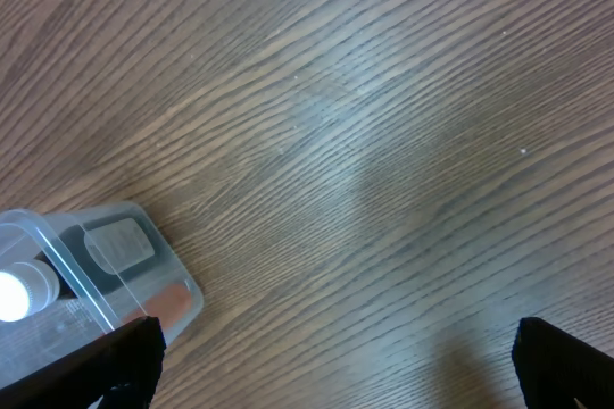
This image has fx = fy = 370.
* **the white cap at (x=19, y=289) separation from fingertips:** 0.200 m
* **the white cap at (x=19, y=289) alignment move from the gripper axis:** left by 0.171 m and down by 0.054 m
